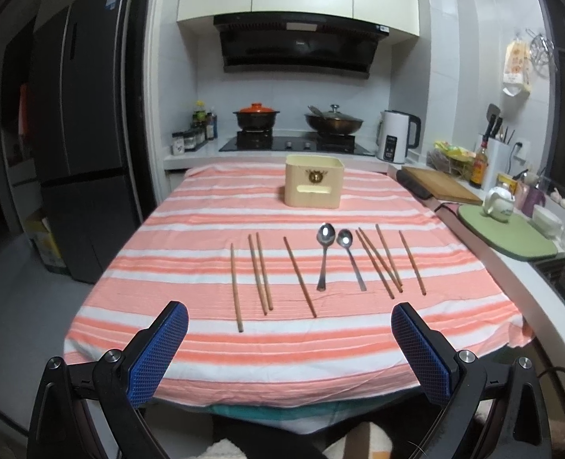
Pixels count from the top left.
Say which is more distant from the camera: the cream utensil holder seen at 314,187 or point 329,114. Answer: Point 329,114.
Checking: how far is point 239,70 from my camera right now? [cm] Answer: Approximately 127.0 centimeters.
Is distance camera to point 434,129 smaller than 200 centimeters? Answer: Yes.
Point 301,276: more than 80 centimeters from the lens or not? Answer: No.
